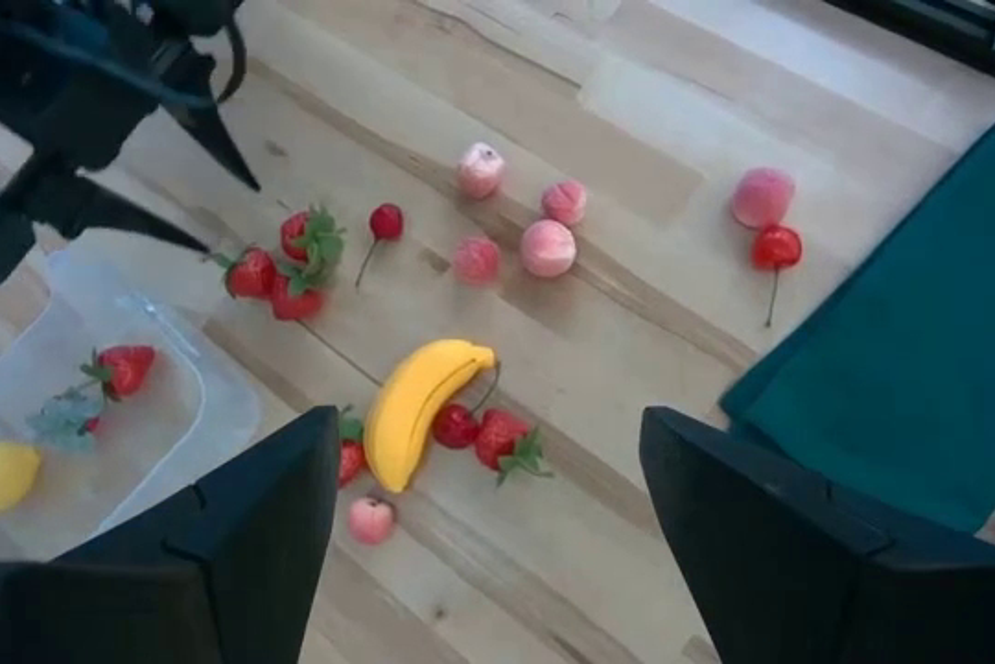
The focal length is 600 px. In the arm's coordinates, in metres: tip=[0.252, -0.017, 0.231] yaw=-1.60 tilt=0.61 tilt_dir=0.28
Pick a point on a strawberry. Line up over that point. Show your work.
Strawberry: pixel (124, 371)
Where the gripper would land: (560, 456)
Offset right in the image: about -0.270 m
Offset up in the image: about 0.051 m
Image right, in the arm's axes = (cos(yaw), sin(yaw)) = (cos(-1.60), sin(-1.60)) = (-0.029, -1.000)
Image up, in the arm's axes = (-sin(yaw), cos(yaw)) = (1.000, -0.029)
Move = offset right * image right + offset up * image up = -0.270 * (-0.029, -1.000) + 0.051 * (1.000, -0.029) = (0.059, 0.269) m
Goal = tip + move = (0.252, -0.017) + (0.059, 0.269) = (0.311, 0.252) m
Length of the move = sqrt(0.059^2 + 0.269^2) = 0.275 m
Lined up already (within 0.02 m)? 0.275 >= 0.02, so no
